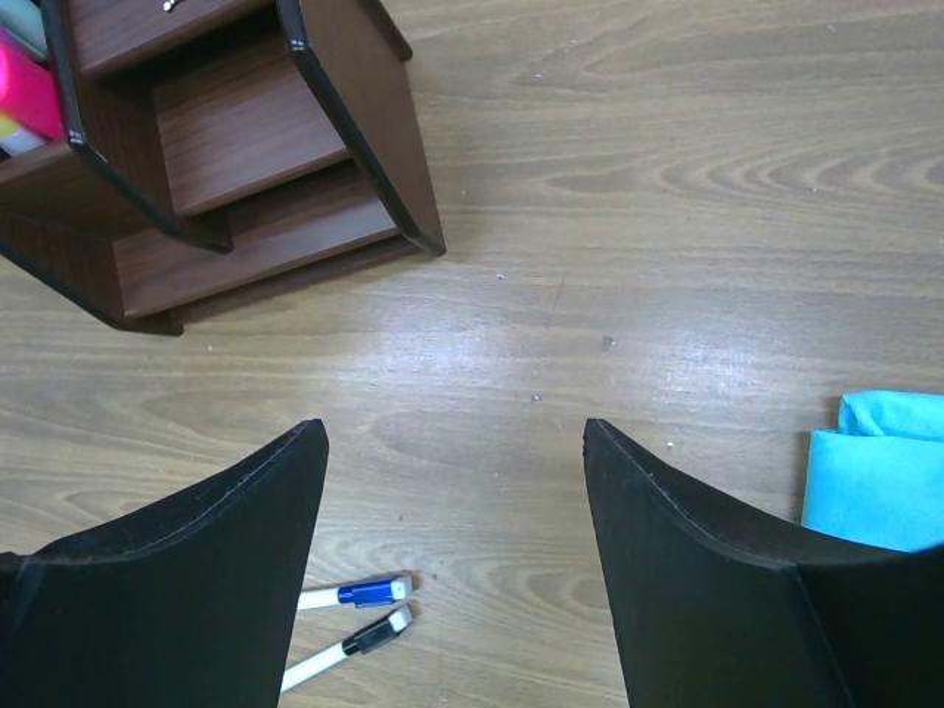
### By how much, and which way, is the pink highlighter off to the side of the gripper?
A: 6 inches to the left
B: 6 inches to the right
A

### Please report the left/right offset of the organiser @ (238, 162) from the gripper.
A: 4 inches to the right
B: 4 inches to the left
B

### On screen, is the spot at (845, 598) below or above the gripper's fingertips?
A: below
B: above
A

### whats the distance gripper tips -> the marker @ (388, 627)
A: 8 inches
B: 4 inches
A

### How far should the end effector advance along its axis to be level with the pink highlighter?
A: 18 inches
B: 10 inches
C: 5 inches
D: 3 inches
C

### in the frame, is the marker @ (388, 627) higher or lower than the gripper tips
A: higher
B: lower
B

